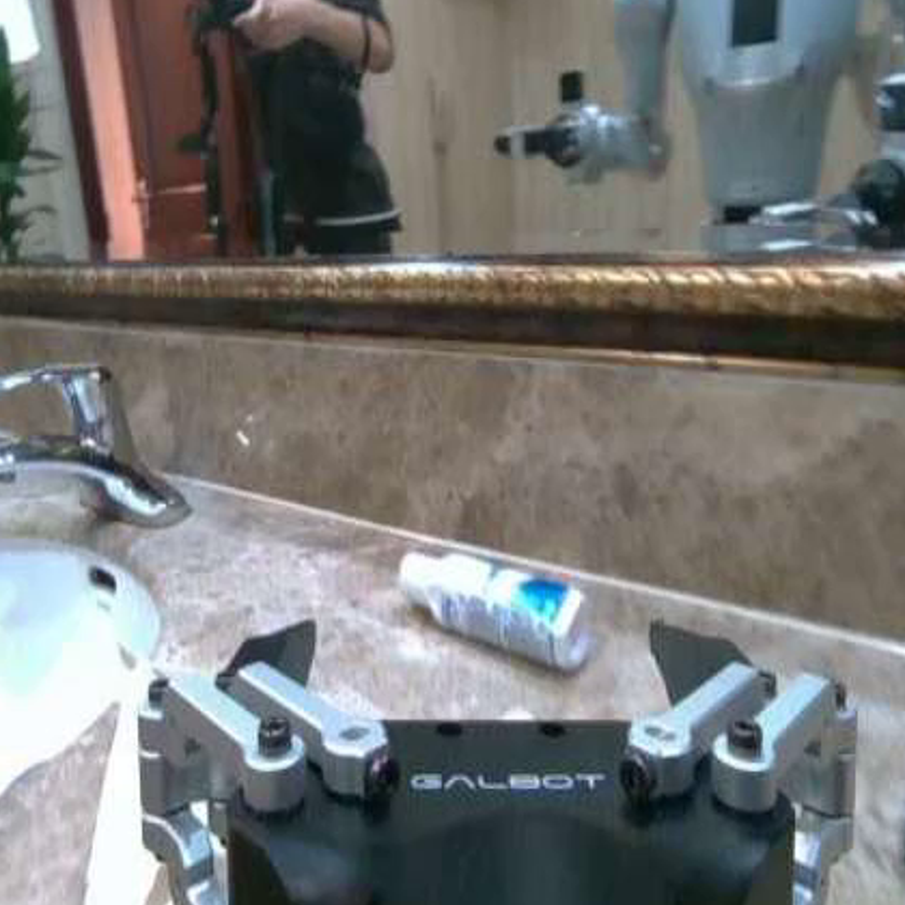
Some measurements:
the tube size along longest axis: 5.5 inches
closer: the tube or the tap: The tube
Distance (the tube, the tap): 17.5 inches
